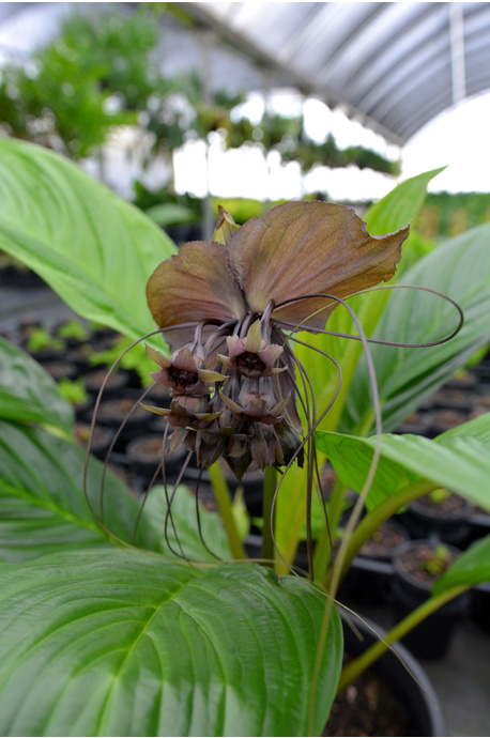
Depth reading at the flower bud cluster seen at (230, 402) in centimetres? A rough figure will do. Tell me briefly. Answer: 39 cm, roughly.
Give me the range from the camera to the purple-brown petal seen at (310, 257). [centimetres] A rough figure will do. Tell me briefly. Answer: Around 43 cm.
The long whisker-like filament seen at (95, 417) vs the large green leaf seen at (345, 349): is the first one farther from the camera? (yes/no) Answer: No.
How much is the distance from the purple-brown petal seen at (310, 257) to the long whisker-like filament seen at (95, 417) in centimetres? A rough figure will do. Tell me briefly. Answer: About 19 cm, straight-line.
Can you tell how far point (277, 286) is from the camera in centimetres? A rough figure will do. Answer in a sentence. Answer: It's 44 cm away.
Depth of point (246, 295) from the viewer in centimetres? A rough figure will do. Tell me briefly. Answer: About 45 cm.
